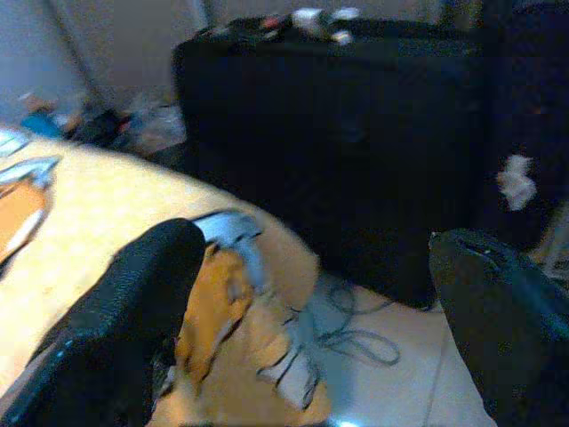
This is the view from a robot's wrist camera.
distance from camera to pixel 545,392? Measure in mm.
About 61 mm.
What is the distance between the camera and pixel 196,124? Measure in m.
About 0.942 m.
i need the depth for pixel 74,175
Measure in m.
About 0.381 m.
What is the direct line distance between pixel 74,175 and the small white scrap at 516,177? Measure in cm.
About 63.6 cm.
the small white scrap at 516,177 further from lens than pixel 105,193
Yes.
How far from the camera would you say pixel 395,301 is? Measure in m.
About 0.922 m.
